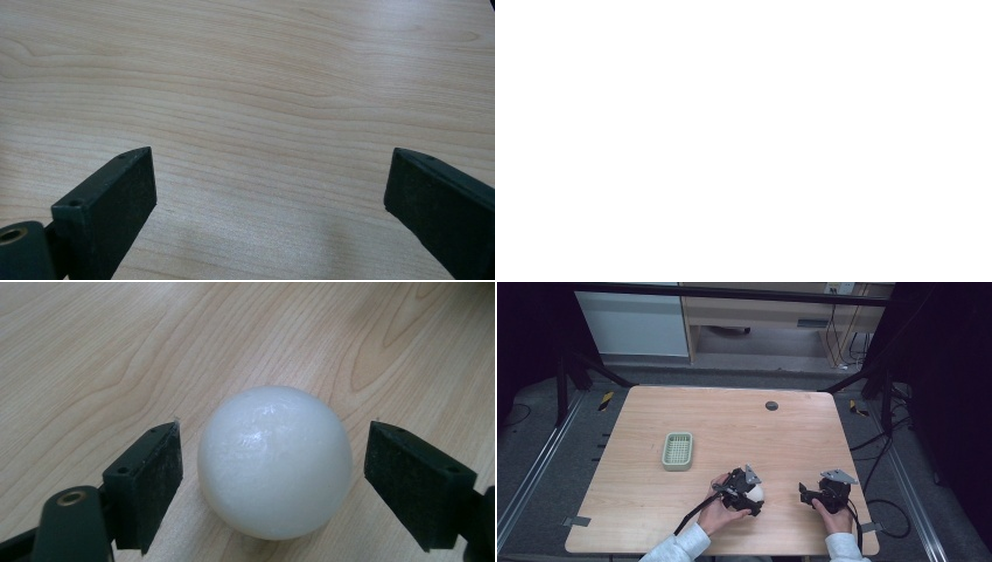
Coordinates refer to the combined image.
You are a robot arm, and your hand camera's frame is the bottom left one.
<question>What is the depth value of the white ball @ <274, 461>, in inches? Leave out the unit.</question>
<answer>3.9</answer>
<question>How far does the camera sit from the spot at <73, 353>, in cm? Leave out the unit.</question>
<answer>16.3</answer>
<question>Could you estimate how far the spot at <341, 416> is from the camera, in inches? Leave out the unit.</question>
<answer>5.6</answer>
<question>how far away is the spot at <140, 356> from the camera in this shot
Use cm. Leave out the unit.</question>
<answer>16.0</answer>
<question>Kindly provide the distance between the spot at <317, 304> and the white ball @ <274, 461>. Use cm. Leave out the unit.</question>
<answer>12.5</answer>
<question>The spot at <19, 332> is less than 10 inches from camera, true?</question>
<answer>Yes</answer>
